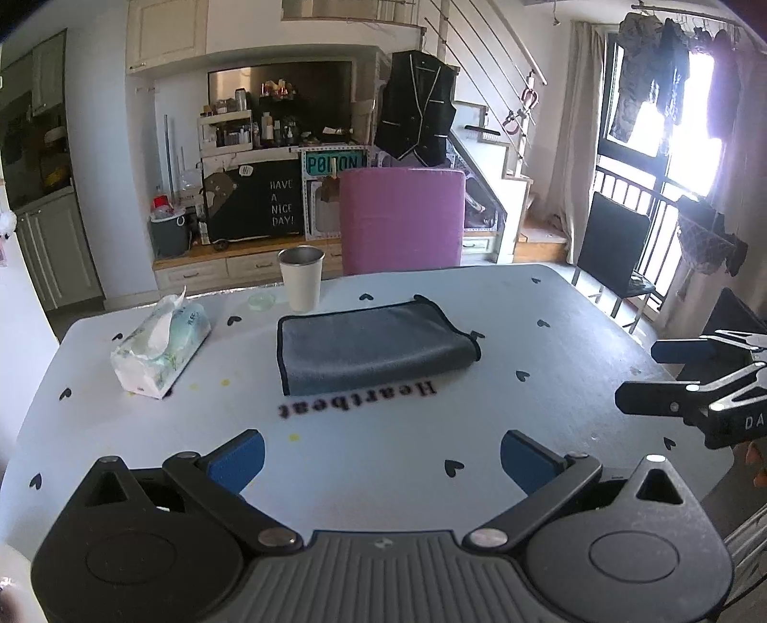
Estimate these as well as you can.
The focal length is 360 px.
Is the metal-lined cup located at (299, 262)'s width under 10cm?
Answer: Yes
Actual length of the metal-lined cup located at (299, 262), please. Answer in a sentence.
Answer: The length of the metal-lined cup located at (299, 262) is about 11.9cm.
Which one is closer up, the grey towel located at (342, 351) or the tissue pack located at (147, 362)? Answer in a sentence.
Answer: Checking the grey towel located at (342, 351) against the tissue pack located at (147, 362), the one with less depth is the tissue pack.
